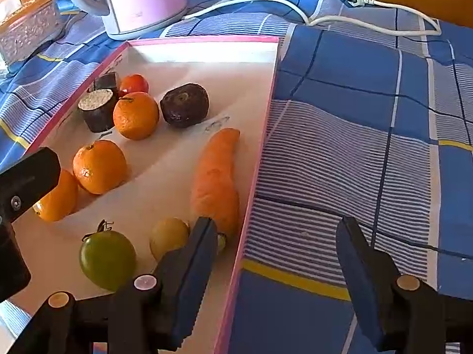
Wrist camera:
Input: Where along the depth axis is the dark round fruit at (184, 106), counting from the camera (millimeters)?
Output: Roughly 235 mm.
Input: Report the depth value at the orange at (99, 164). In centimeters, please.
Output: It's about 17.9 cm away.
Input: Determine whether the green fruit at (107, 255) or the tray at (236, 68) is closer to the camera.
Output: The green fruit is nearer the lens.
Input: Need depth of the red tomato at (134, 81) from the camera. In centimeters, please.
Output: Close to 26.0 cm.
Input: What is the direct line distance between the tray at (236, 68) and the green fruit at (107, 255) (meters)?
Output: About 0.228 m, straight-line.
